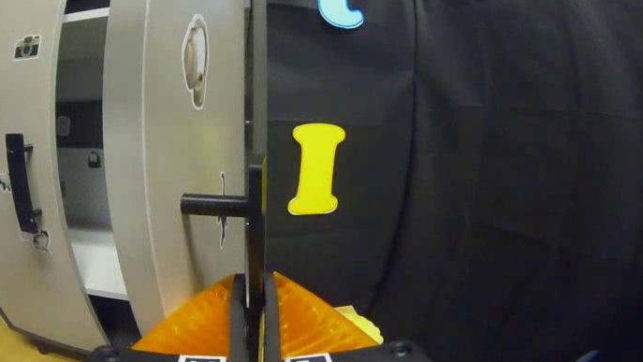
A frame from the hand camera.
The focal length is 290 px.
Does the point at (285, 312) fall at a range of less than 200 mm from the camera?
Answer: Yes
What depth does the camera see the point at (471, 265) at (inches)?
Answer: That's 27.9 in.
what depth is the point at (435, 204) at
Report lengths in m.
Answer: I'd say 0.802 m.
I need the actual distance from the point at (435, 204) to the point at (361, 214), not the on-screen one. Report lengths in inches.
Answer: About 9.3 in.
